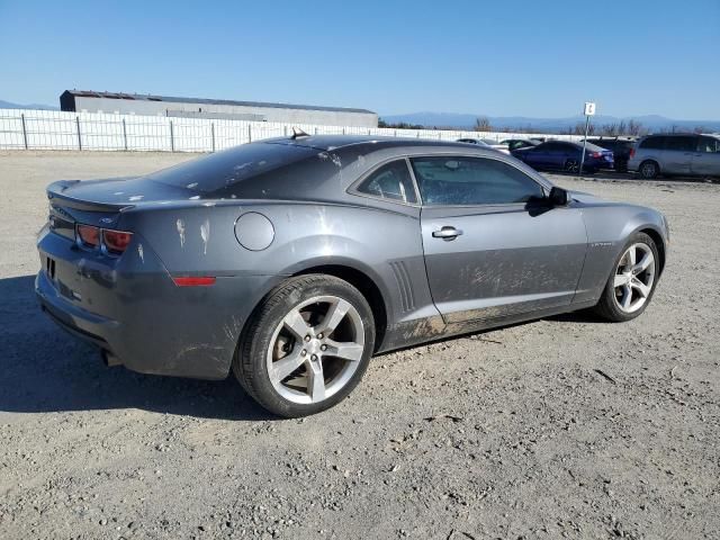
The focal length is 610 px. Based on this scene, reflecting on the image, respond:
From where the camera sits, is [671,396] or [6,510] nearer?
[6,510]

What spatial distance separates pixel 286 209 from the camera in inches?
124

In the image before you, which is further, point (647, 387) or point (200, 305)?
point (647, 387)

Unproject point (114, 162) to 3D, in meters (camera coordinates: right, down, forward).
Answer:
(-9.83, -4.30, 24.28)

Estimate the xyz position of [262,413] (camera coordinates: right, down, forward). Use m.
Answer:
(-0.53, 0.79, 3.32)

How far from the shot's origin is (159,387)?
3598 millimetres

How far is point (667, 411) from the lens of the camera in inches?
138

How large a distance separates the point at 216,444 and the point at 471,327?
184cm

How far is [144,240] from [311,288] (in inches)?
33.4

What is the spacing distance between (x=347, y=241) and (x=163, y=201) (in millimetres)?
971

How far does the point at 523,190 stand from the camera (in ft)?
14.1

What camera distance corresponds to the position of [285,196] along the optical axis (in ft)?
10.7

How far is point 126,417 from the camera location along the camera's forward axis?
10.6ft

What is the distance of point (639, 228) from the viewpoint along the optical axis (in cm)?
488

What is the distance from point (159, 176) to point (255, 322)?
4.88 ft

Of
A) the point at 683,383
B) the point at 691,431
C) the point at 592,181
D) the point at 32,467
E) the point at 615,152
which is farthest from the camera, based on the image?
the point at 615,152

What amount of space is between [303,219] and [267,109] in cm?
5741

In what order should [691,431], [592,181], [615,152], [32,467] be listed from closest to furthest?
1. [32,467]
2. [691,431]
3. [592,181]
4. [615,152]

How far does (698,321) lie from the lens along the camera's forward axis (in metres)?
5.17

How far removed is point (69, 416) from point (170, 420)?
53 centimetres

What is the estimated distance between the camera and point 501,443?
10.1ft

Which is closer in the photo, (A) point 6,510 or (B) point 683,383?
(A) point 6,510

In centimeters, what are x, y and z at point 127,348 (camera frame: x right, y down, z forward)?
(-112, 38, 292)
